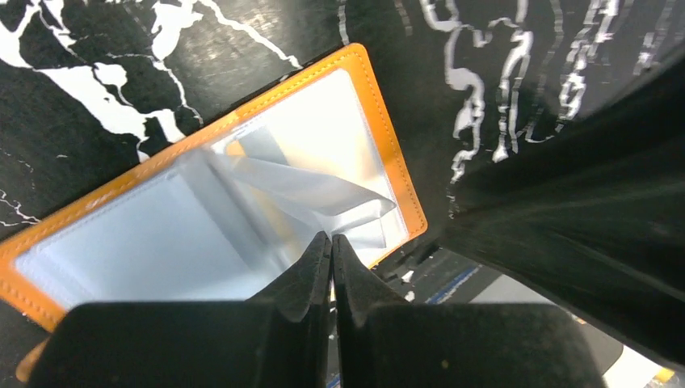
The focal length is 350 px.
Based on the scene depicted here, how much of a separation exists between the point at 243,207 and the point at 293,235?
29 mm

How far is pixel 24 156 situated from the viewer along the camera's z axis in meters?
0.105

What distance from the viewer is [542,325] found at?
3.2cm

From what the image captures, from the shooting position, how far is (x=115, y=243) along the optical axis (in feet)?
0.431

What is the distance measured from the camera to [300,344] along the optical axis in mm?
47

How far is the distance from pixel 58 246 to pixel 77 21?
0.076 meters

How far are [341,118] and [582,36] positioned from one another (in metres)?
0.188

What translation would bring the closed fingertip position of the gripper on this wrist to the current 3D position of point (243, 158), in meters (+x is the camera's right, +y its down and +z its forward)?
(-0.035, -0.033, -0.010)

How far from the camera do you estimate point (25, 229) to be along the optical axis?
0.379 ft

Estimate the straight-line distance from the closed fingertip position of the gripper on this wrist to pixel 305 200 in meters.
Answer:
0.020

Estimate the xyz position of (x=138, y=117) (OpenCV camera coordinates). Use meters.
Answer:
(-0.066, -0.027, 0.116)

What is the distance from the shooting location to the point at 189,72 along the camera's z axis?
117 mm

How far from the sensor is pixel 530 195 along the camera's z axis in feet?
0.363

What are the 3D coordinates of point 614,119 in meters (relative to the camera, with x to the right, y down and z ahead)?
(0.092, -0.026, 0.114)

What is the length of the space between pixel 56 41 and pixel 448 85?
6.49 inches

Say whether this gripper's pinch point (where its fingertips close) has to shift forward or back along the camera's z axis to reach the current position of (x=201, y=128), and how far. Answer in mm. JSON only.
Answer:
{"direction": "back", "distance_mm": 21}

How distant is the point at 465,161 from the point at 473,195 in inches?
3.59

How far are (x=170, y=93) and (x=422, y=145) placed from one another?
133 mm

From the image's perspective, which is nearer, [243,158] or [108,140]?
[108,140]

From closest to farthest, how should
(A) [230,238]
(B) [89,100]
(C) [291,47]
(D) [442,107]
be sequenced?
(B) [89,100] < (C) [291,47] < (A) [230,238] < (D) [442,107]

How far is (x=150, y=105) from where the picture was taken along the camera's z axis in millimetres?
116

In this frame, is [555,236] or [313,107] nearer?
[555,236]

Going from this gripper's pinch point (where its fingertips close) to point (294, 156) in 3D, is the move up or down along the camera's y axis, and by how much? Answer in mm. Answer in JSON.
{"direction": "up", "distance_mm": 35}

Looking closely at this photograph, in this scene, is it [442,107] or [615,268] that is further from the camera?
[442,107]

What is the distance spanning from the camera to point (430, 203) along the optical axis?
23.4cm

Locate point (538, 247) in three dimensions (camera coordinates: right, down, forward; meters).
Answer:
(0.067, 0.017, 0.115)

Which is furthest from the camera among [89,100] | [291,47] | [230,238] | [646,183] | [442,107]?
[442,107]
